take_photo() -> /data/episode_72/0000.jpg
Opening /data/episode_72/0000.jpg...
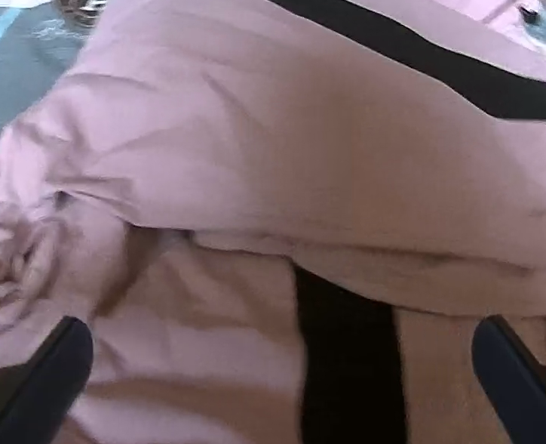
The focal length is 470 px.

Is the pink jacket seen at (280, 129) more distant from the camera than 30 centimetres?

nope

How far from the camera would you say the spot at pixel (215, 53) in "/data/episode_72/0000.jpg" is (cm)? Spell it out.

twenty centimetres

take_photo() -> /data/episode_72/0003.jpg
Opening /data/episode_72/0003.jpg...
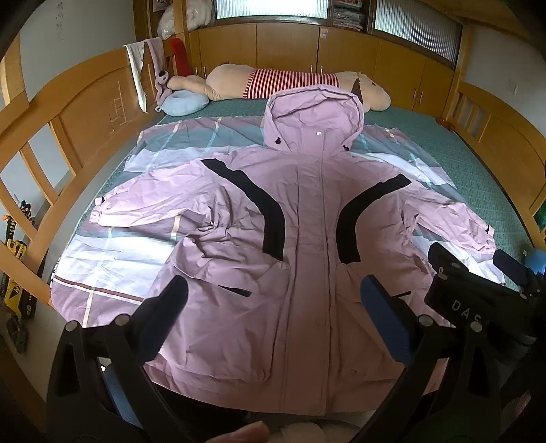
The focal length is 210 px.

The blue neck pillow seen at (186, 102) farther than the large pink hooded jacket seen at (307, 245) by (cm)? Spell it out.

fifty-one centimetres

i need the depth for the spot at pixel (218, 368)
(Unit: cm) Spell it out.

twenty-four centimetres

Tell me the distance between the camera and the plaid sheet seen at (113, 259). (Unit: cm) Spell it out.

forty centimetres

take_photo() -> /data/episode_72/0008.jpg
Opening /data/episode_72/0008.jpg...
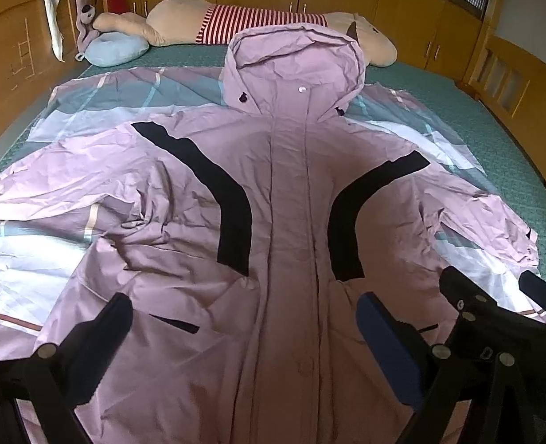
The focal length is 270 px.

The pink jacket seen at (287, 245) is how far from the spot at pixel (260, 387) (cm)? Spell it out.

seventeen centimetres

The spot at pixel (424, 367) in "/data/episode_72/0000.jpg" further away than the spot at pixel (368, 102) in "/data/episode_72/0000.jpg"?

nope

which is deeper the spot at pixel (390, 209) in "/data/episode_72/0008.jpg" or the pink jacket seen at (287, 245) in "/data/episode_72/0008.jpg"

the spot at pixel (390, 209) in "/data/episode_72/0008.jpg"

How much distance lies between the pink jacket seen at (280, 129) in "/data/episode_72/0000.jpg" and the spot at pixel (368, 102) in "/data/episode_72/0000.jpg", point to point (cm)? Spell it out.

five centimetres

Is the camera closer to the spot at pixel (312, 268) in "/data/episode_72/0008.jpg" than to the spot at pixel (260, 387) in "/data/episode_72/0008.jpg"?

nope

